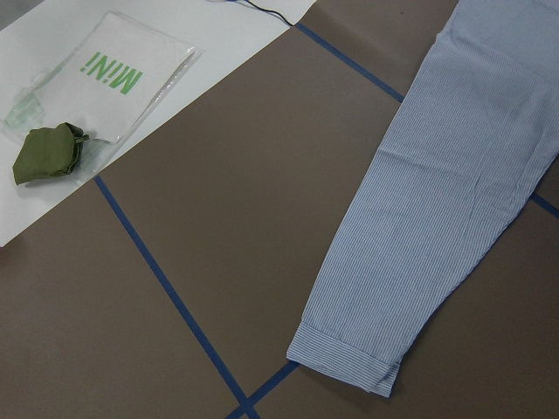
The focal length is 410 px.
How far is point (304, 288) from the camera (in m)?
0.482
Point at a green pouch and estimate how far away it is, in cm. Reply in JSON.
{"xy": [48, 153], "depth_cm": 74.5}
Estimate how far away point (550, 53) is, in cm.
54.3
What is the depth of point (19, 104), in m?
0.869
